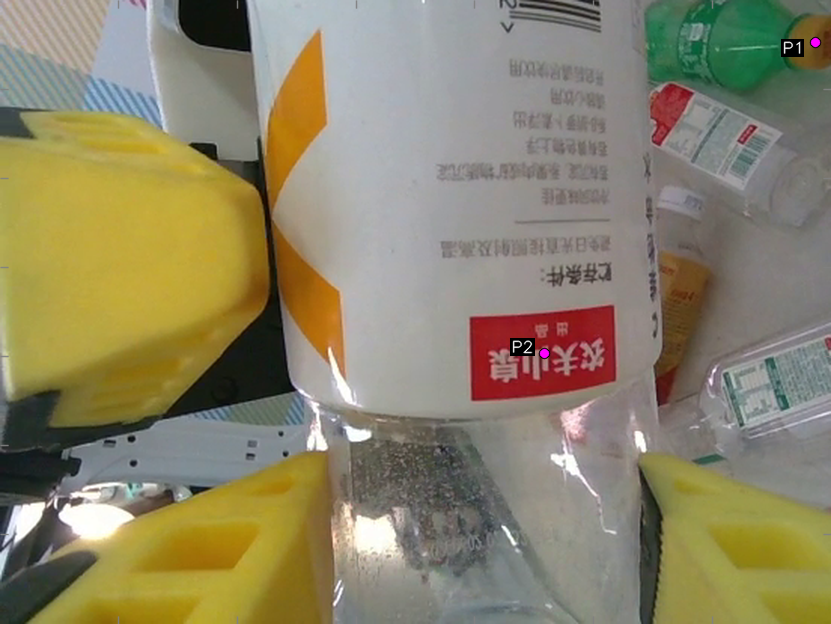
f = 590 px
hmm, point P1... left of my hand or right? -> Right
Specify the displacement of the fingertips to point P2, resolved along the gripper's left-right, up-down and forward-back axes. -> 0.7 cm right, 3.1 cm up, 0.7 cm back
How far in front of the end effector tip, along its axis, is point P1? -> Approx. 29.5 cm
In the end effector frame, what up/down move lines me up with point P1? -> 3.7 cm up
